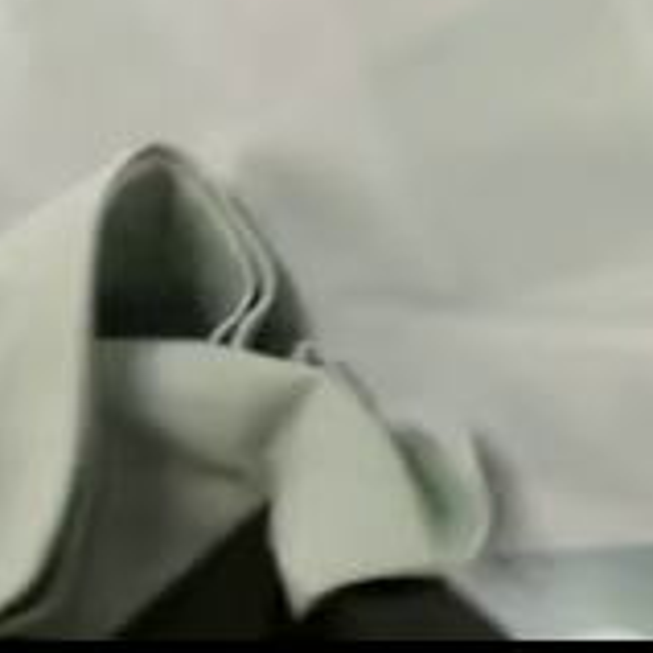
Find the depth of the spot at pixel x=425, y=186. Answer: approximately 154 millimetres
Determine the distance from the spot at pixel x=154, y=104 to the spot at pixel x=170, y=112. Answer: approximately 5 millimetres
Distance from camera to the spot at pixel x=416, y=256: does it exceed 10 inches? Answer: no
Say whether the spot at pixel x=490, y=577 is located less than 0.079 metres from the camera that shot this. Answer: no
